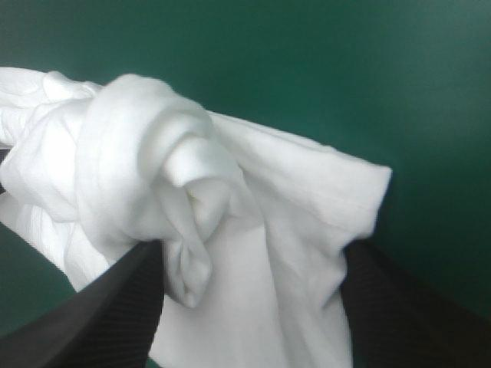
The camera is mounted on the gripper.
To line the gripper up with the short sleeve seen at [337, 185] in its own frame, it must move 29 millimetres up.
Relative to the jaws and in their own frame, the teal-green cover seen at [345, 77] is 27 millimetres to the right, 59 millimetres up and 4 millimetres forward.
To center on the short sleeve seen at [337, 185], the arm must translate right.
The short sleeve seen at [337, 185] sits 110 millimetres from the camera.
